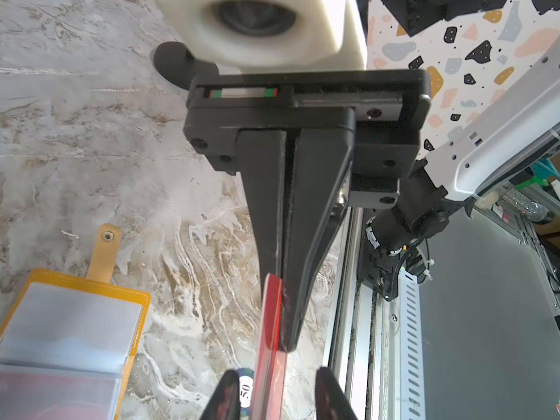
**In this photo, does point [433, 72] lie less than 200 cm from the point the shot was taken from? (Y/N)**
Y

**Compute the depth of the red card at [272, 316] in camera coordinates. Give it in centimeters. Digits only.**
11.3

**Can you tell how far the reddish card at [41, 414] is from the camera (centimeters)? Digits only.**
21.6

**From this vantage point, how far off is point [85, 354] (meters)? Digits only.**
0.250

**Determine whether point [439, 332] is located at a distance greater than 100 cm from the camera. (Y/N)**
N

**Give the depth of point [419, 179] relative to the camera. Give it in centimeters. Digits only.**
42.0

